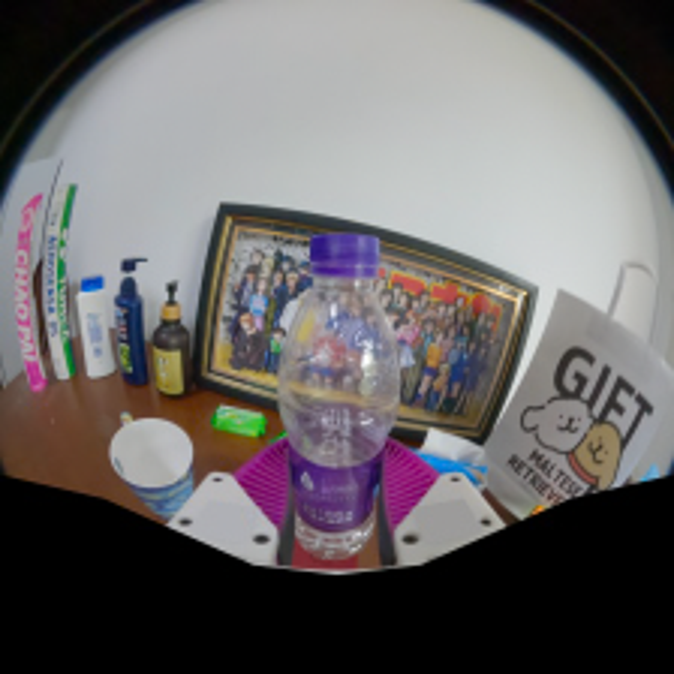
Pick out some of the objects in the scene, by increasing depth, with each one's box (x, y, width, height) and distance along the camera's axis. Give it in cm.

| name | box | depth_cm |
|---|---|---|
| white blue cup | [108, 418, 85, 103] | 20.2 |
| blue white packet | [418, 427, 69, 63] | 30.3 |
| dark blue pump bottle | [114, 259, 33, 126] | 33.3 |
| brown pump bottle | [153, 280, 40, 117] | 37.3 |
| green packet | [211, 406, 57, 30] | 38.1 |
| framed group photo | [196, 205, 340, 237] | 43.0 |

